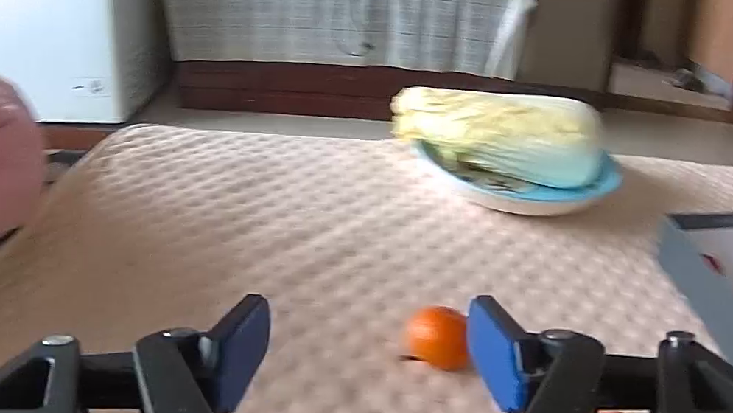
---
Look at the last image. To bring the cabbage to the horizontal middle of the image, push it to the left.
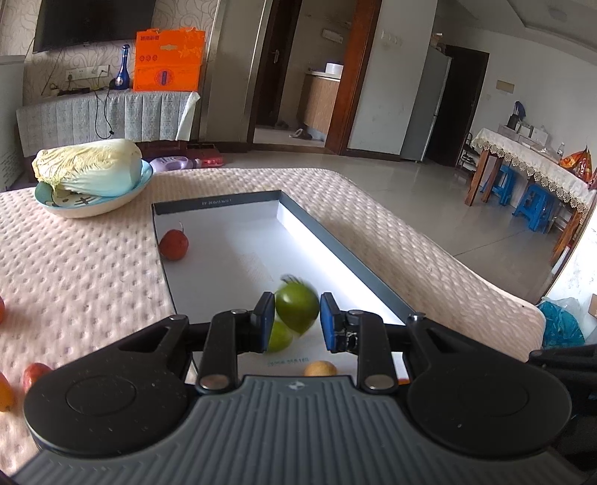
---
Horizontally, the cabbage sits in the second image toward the left.
